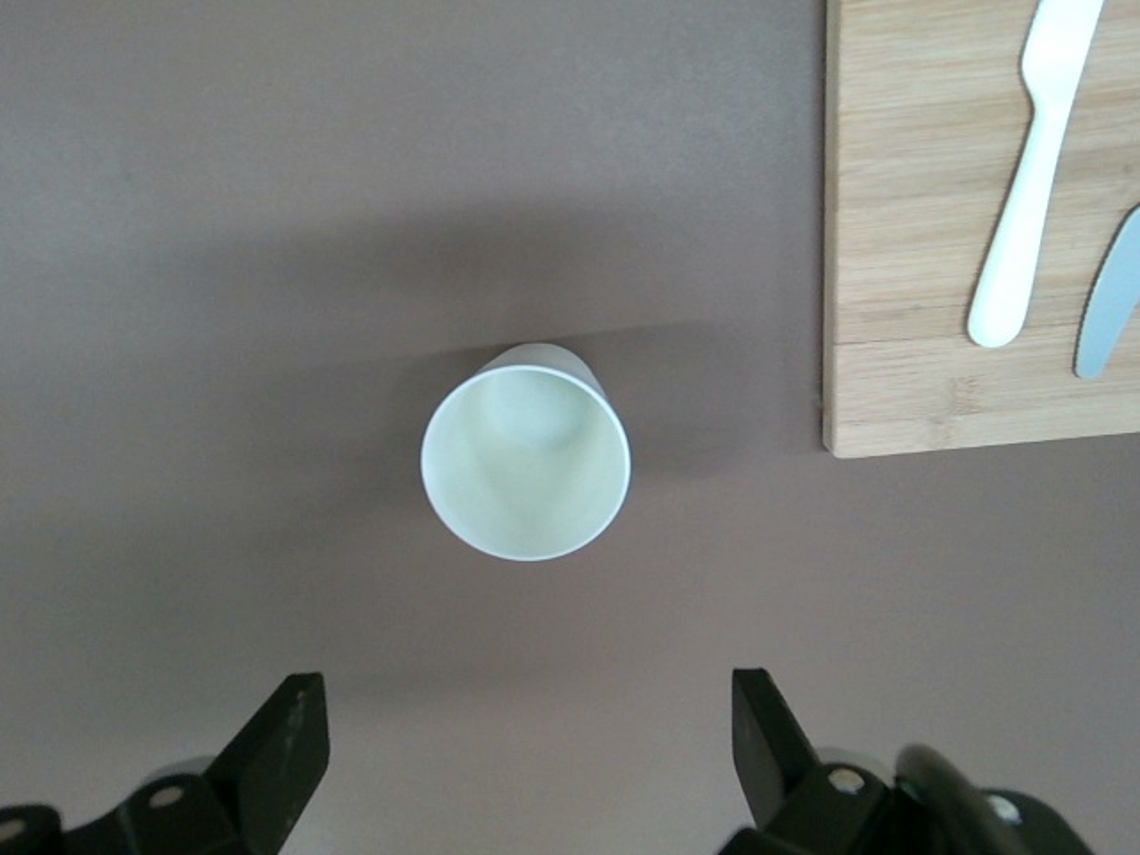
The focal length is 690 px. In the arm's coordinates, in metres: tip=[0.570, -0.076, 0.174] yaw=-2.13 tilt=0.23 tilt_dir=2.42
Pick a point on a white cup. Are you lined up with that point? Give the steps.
White cup: pixel (524, 462)
Where the gripper would land: (559, 440)
Gap right in the picture ~ -0.015 m
Gap up in the picture ~ -0.008 m
Picture right, in the arm's axes = (cos(yaw), sin(yaw)) = (cos(-2.13), sin(-2.13)) = (-0.531, -0.848)
Picture up, in the arm's axes = (-sin(yaw), cos(yaw)) = (0.848, -0.531)
Move = gap right * picture right + gap up * picture up = -0.015 * (-0.531, -0.848) + (-0.008) * (0.848, -0.531) = (0.001, 0.017) m
Target = tip + move = (0.570, -0.076) + (0.001, 0.017) = (0.571, -0.059) m
Length of the move = sqrt(0.001**2 + 0.017**2) = 0.017 m
Lined up (within 0.02 m)? 0.017 < 0.02, so yes
